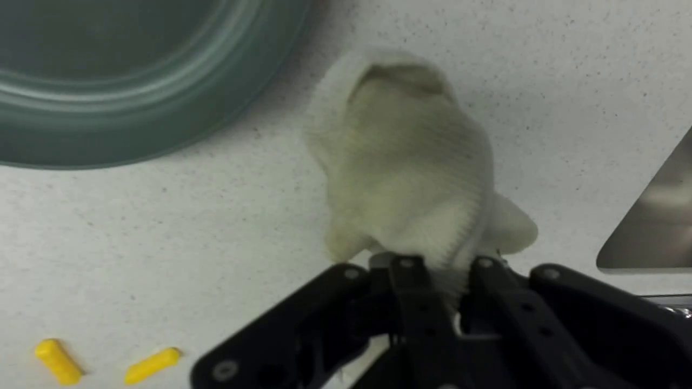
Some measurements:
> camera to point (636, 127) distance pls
Around 300 millimeters.
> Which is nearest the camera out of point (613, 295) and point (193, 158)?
Point (613, 295).
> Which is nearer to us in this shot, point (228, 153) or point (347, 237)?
Point (347, 237).
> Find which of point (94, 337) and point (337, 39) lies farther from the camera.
Point (94, 337).
